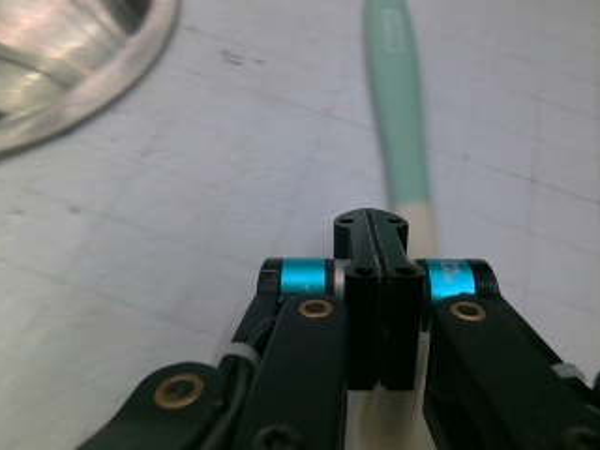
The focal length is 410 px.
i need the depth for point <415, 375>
From the lens, point <415, 375> is about 8.2 cm away.
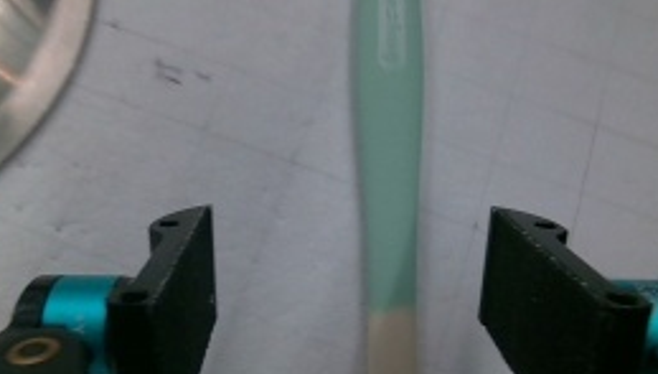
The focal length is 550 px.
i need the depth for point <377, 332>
From the lens, point <377, 332> is about 12.7 cm away.
